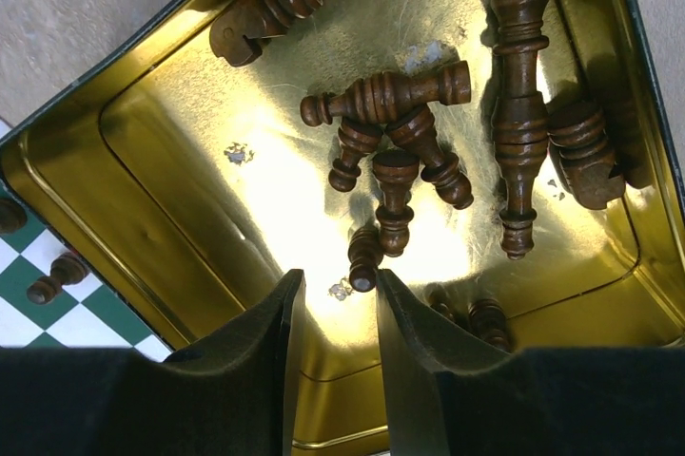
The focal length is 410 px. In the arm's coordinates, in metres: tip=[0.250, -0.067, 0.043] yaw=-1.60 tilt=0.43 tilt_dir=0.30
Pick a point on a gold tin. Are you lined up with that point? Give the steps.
Gold tin: pixel (166, 161)
Going straight down, the gripper lands at: (347, 248)
Error right in the image: about -0.077 m
Error up in the image: about 0.030 m
Image right, in the arm's axes = (cos(yaw), sin(yaw)) = (cos(-1.60), sin(-1.60)) = (-0.029, -1.000)
Image up, in the arm's axes = (-sin(yaw), cos(yaw)) = (1.000, -0.029)
Move = error right * image right + error up * image up = -0.077 * (-0.029, -1.000) + 0.030 * (1.000, -0.029) = (0.032, 0.076) m
New position = tip + move = (0.250, -0.067) + (0.032, 0.076) = (0.282, 0.009) m
Distance to move = sqrt(0.032^2 + 0.076^2) = 0.082 m
Lined up (within 0.02 m)? 0.082 >= 0.02, so no
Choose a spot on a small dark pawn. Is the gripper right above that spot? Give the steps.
Small dark pawn: pixel (2, 218)
Going straight down, the gripper lands at: (347, 248)
Error right in the image: about -0.158 m
Error up in the image: about 0.002 m
Image right, in the arm's axes = (cos(yaw), sin(yaw)) = (cos(-1.60), sin(-1.60)) = (-0.029, -1.000)
Image up, in the arm's axes = (-sin(yaw), cos(yaw)) = (1.000, -0.029)
Move = error right * image right + error up * image up = -0.158 * (-0.029, -1.000) + 0.002 * (1.000, -0.029) = (0.007, 0.158) m
New position = tip + move = (0.250, -0.067) + (0.007, 0.158) = (0.257, 0.091) m
Distance to move = sqrt(0.007^2 + 0.158^2) = 0.158 m
Lined up (within 0.02 m)? 0.158 >= 0.02, so no
